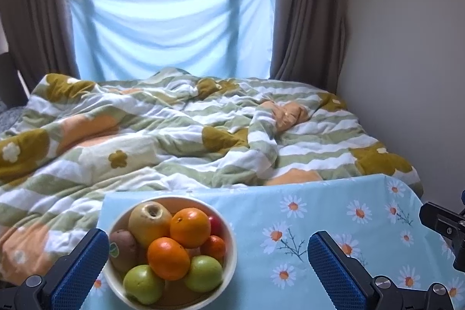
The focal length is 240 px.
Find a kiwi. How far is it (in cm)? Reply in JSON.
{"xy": [123, 249], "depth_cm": 29.7}
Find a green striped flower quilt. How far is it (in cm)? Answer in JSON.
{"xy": [142, 147], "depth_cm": 77.6}
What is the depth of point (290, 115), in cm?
96.8
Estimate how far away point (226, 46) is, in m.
1.414
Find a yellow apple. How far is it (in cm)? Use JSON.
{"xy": [149, 220], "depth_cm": 31.7}
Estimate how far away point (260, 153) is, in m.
0.698
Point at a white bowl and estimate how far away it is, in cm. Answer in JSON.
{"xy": [228, 266], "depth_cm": 30.3}
